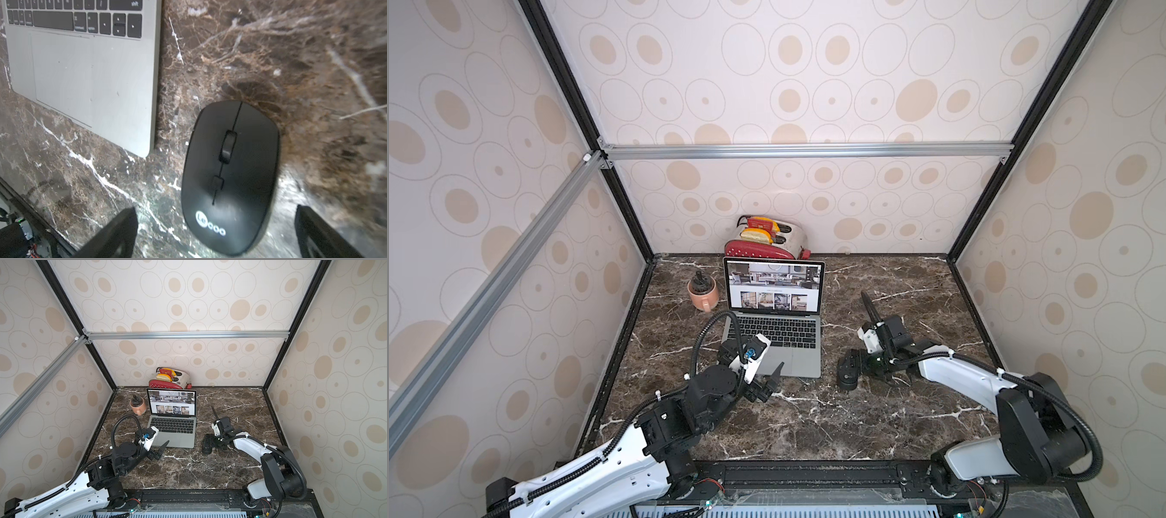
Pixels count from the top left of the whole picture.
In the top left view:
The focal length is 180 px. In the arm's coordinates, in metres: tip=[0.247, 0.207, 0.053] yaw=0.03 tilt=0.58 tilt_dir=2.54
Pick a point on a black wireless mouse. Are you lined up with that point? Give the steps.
Black wireless mouse: at (230, 176)
Going straight down, the gripper lands at: (226, 204)
Offset right in the picture ≈ 0.001 m
Offset up in the picture ≈ 0.016 m
Picture right, in the arm's axes = (cos(yaw), sin(yaw)) = (cos(0.03), sin(0.03)) = (1.000, 0.030)
Picture up, in the arm's axes = (-sin(yaw), cos(yaw)) = (-0.030, 1.000)
Move = offset right · picture right + offset up · picture up = 0.001 · (1.000, 0.030) + 0.016 · (-0.030, 1.000) = (0.001, 0.016) m
New position = tip + move = (0.247, 0.207) + (0.001, 0.016) = (0.248, 0.223) m
Distance to move = √(0.001² + 0.016²) = 0.016 m
Lined up (within 0.02 m)? 0.016 < 0.02, so yes
